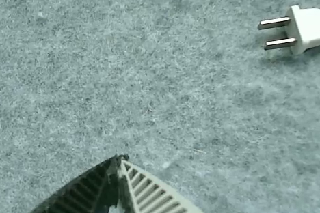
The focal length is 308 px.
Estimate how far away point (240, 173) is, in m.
0.156
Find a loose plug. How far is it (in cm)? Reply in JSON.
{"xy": [306, 23], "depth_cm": 15.3}
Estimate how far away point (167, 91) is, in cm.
17.4
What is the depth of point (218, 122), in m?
0.164
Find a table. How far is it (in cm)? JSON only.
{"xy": [115, 76], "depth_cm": 18.4}
